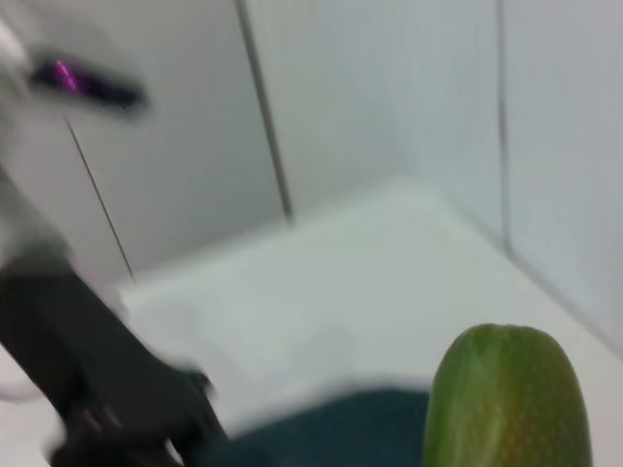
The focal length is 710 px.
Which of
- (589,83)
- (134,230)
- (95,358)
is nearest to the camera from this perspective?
(95,358)

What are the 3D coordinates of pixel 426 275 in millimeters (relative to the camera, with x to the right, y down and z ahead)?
(122, 44, 747)

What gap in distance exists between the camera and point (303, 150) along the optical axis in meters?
1.282

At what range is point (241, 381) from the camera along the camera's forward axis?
2.183 ft

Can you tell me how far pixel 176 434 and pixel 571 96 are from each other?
0.360 meters

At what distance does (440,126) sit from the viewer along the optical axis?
2.379 ft

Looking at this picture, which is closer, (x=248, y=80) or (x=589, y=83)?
(x=589, y=83)

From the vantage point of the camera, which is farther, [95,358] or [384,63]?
[384,63]

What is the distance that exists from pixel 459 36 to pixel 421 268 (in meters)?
0.249

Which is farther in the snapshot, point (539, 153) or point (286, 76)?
point (286, 76)

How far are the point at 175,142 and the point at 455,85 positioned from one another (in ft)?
2.958

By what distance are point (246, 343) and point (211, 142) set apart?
83.4cm

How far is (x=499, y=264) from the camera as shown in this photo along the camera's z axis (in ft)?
2.393

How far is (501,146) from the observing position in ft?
2.072

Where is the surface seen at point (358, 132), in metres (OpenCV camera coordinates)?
(0.064, -0.138, 0.962)

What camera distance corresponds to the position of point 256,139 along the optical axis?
149.0 cm

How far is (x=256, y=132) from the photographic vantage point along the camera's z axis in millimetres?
1482

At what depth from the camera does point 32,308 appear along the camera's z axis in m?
0.391

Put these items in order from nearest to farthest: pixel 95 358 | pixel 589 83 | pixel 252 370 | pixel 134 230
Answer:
pixel 95 358, pixel 589 83, pixel 252 370, pixel 134 230

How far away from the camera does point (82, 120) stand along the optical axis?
140.4 centimetres

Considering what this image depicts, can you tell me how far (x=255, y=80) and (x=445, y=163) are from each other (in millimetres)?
758

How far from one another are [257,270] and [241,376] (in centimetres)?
17.0

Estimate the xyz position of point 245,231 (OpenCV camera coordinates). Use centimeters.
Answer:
(-14.9, -0.4, 161.4)
